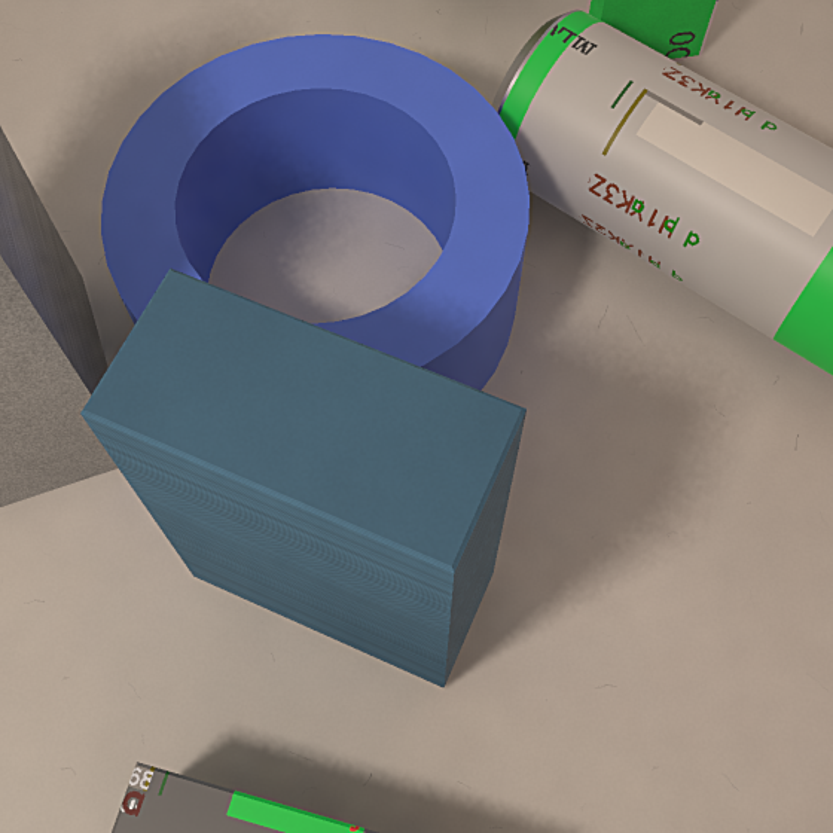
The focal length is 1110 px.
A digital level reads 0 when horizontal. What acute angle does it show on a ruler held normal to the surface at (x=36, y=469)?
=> approximately 0°
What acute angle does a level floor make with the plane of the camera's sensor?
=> approximately 24°
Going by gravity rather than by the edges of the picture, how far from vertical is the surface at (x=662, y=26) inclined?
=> approximately 0°
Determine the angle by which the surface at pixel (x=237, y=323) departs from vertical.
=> approximately 90°
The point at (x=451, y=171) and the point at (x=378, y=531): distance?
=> approximately 14.0 centimetres
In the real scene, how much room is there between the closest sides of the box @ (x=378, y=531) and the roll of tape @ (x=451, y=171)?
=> approximately 0.6 centimetres
